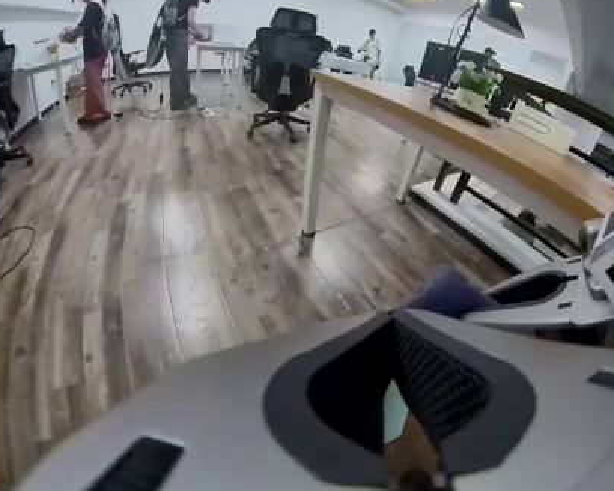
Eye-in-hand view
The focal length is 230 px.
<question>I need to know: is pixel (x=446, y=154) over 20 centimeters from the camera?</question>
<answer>Yep.</answer>
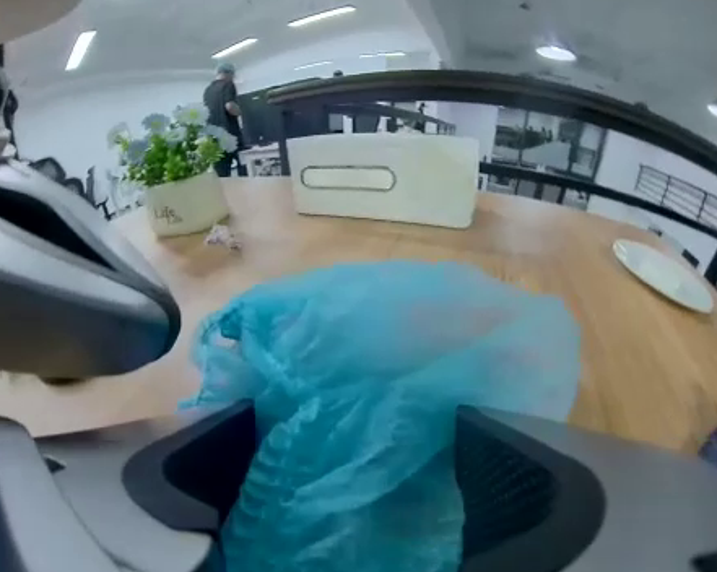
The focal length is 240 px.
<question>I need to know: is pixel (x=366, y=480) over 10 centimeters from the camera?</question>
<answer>Nope.</answer>
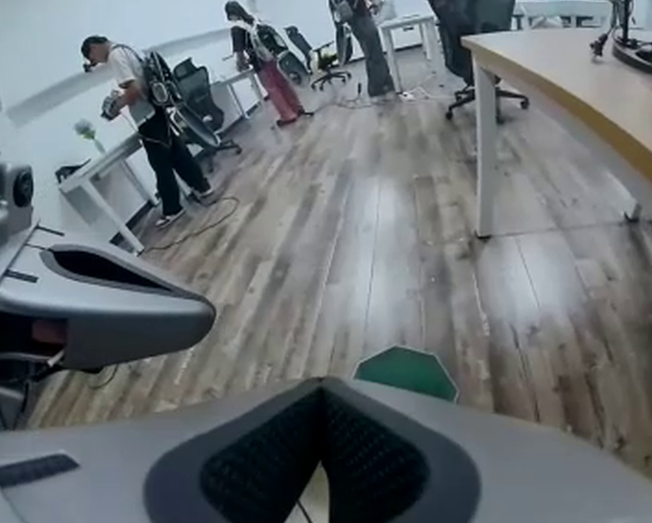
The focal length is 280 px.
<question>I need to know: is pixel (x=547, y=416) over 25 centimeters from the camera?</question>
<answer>Yep.</answer>
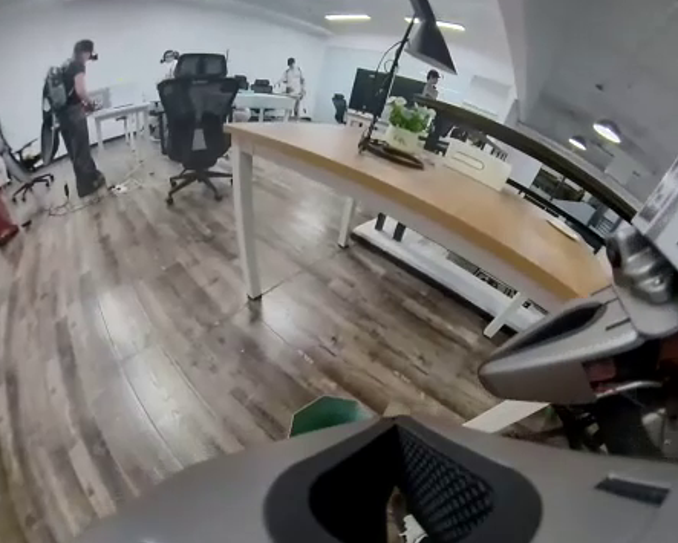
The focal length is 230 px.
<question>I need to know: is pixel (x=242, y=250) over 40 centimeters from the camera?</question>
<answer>Yep.</answer>
